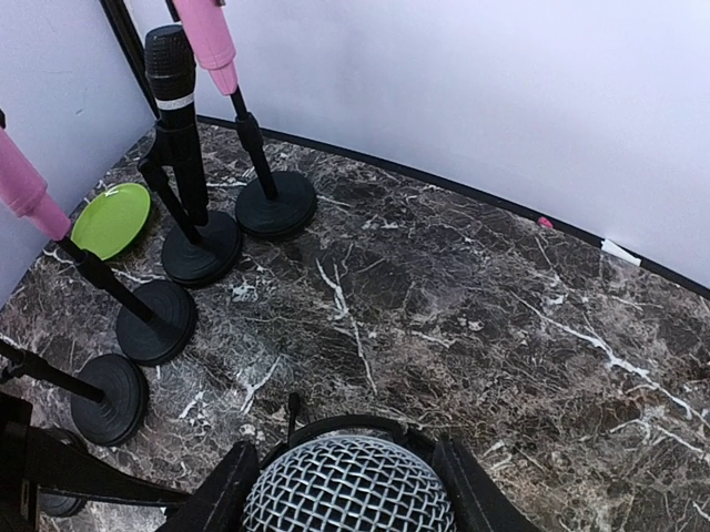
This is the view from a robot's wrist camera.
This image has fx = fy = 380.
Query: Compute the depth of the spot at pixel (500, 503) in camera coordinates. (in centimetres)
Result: 6.2 cm
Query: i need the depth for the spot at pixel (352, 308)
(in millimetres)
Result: 408 mm
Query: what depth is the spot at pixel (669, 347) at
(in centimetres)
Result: 33.4 cm
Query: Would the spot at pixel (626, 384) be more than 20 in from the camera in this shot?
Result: No
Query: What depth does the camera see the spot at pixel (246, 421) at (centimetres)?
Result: 35.1 cm
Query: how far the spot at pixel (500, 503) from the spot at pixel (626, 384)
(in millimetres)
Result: 390 mm
